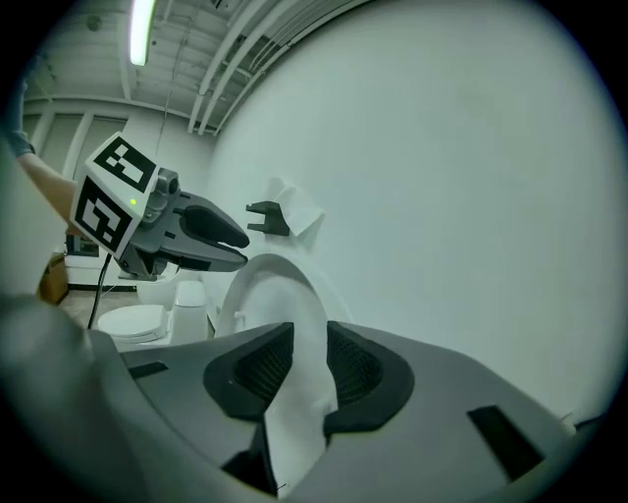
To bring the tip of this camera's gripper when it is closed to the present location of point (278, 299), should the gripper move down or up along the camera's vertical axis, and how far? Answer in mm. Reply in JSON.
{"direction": "down", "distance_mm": 33}

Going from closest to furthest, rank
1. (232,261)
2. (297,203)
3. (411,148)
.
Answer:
(232,261), (411,148), (297,203)

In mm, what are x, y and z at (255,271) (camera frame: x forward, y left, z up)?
(297, 116, -45)

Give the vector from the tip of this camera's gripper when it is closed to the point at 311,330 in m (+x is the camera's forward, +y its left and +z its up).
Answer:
(0.083, -0.007, -0.058)

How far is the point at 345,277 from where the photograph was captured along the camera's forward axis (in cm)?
34.2

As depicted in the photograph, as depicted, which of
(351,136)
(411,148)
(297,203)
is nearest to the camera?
(411,148)

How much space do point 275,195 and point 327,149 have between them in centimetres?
21.7

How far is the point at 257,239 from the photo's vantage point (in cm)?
62.6

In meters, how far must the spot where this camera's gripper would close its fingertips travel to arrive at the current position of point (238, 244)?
0.152

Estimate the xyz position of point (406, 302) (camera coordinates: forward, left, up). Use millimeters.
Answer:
(250, -183, -101)

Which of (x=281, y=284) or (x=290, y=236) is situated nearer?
(x=281, y=284)

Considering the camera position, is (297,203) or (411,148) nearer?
(411,148)

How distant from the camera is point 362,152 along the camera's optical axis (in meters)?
0.318

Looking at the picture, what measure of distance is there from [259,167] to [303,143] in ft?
1.023

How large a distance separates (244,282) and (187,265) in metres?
0.184

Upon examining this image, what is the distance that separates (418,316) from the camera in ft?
0.761

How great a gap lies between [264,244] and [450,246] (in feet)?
1.898

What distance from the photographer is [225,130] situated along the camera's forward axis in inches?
58.36

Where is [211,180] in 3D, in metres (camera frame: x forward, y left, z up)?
(1.522, 1.216, 0.844)

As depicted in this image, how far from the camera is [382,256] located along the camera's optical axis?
0.289 metres

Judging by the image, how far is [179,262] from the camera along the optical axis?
0.129m

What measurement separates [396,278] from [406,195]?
0.166 m

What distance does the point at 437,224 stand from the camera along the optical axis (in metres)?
0.220

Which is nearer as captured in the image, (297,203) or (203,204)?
(203,204)

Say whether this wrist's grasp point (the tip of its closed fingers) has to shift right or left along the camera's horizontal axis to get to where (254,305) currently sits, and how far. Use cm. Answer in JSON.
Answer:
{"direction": "left", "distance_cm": 11.5}

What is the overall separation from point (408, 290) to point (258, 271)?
0.298m

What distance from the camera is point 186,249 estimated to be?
0.404 feet
